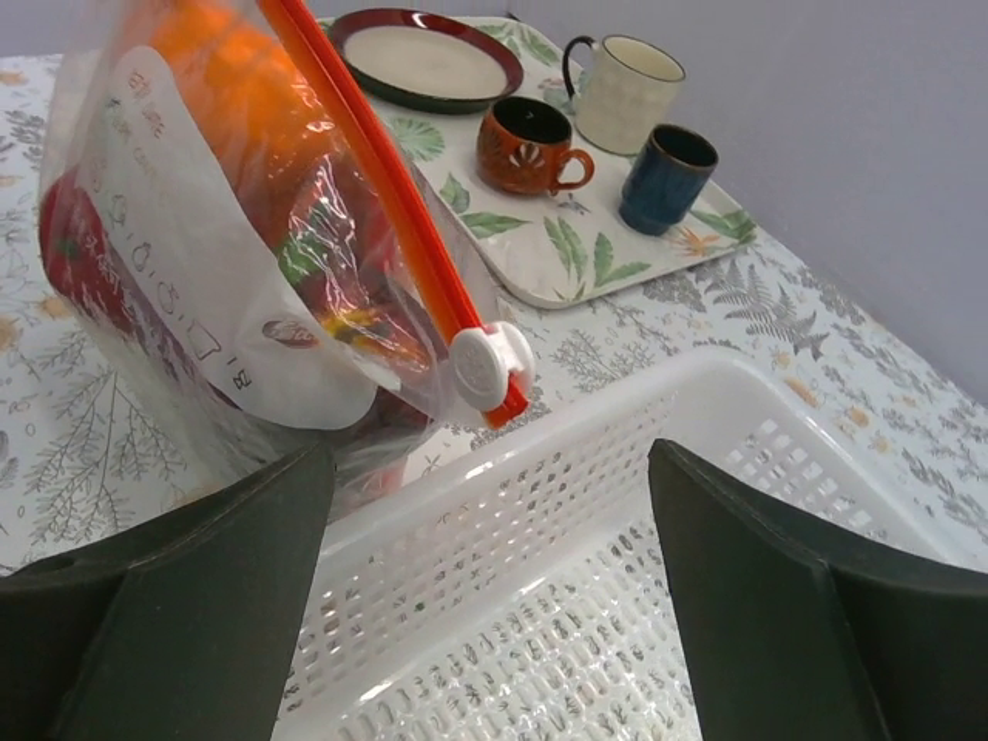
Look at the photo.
Estimate where the small red-brown mug is relative to the camera in 3D, returning x, y, z in cm with axes x right, y forward, z up. 2.7, 49.7, 18.4
